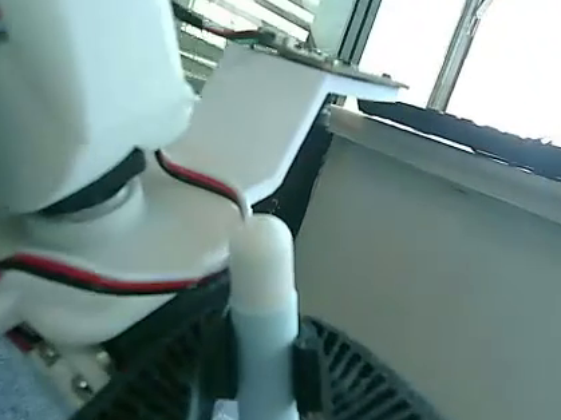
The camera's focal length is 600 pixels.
**Question:** If you measured from the camera, would pixel column 514, row 146 or the pen at column 263, row 331 be closer?
**Answer:** The pen at column 263, row 331

**Question:** For my depth test, please say which of pixel column 346, row 47 and pixel column 534, row 319 is the farther object.
**Answer:** Pixel column 346, row 47

**Question:** Can you tell if pixel column 411, row 328 is closer to the camera than pixel column 340, row 2? Write 1 for yes and 0 for no.
**Answer:** 1

